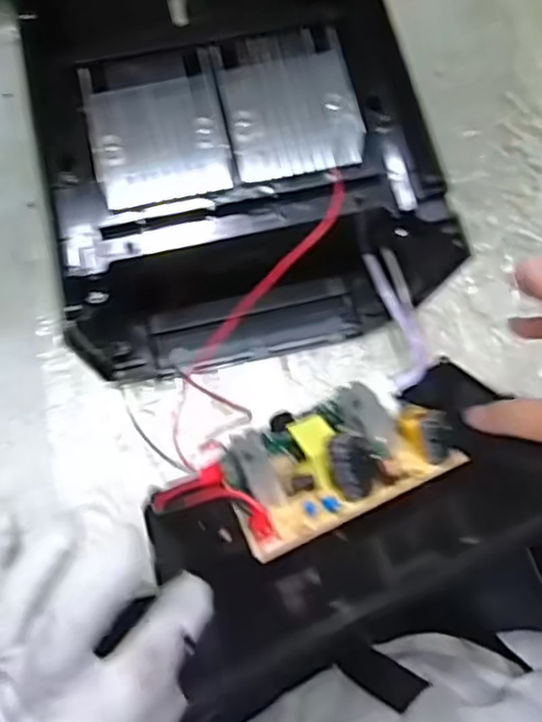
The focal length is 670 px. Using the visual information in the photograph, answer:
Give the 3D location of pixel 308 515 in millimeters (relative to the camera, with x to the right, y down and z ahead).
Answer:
(16, 66, 306)

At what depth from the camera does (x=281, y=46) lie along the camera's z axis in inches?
13.54

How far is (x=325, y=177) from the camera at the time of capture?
0.35 meters

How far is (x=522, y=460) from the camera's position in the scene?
1.083 ft

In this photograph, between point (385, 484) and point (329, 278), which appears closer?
point (385, 484)

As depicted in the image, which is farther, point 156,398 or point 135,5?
point 135,5

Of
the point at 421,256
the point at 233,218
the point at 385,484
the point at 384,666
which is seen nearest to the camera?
the point at 385,484

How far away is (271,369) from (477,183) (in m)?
0.19

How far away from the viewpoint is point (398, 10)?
1.556ft

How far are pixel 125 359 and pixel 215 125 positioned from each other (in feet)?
0.51

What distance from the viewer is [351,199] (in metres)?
0.35

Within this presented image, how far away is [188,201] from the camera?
345 mm

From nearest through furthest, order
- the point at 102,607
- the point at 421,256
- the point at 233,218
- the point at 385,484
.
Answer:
the point at 102,607, the point at 385,484, the point at 233,218, the point at 421,256

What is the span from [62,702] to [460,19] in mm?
489

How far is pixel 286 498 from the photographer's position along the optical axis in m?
0.32

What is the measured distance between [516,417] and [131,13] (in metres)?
0.43

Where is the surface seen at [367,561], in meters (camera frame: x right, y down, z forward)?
(0.044, 0.091, 0.331)

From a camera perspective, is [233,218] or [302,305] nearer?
[233,218]

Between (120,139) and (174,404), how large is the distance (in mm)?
168

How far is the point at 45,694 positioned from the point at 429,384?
0.763ft

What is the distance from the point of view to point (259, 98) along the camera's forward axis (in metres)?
0.34

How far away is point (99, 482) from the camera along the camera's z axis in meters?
0.41

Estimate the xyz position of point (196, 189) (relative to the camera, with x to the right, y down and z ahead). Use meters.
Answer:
(-0.039, -0.090, 0.343)
